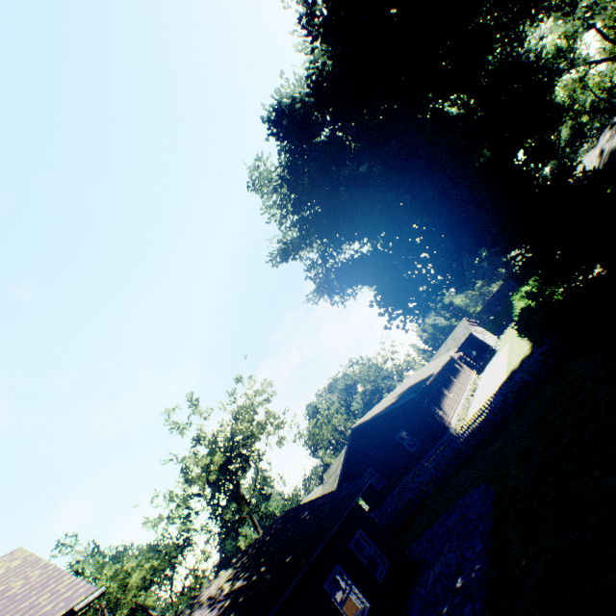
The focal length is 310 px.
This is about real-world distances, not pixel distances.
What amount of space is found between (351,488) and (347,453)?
48.5 feet

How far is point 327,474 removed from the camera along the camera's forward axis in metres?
34.3

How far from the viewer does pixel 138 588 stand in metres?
40.2

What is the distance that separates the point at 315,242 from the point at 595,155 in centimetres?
3351

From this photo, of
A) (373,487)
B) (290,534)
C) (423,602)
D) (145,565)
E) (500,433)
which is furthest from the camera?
(145,565)

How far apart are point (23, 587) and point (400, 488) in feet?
78.9

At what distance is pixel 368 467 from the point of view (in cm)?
2700

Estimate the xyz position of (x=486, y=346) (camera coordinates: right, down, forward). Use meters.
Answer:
(26.96, 5.74, 46.50)

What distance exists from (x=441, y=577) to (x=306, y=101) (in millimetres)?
25755

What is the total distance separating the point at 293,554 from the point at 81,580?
6371mm

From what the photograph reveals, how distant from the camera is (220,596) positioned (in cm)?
1134

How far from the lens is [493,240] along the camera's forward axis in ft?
76.7

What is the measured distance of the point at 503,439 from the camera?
48.7 feet

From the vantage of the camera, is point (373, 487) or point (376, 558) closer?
point (376, 558)

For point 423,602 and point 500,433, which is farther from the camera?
point 500,433

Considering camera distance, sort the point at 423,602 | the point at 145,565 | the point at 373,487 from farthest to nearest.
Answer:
the point at 145,565 > the point at 373,487 > the point at 423,602

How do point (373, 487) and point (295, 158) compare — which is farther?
point (373, 487)

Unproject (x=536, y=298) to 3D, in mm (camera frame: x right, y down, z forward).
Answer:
(25327, -1013, 34125)

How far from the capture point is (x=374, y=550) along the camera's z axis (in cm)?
1274

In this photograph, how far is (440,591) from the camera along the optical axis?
31.9ft

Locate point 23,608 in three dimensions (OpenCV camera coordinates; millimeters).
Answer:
(-7330, 7751, 7938)

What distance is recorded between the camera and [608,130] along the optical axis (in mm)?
34156

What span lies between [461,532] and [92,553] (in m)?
88.8
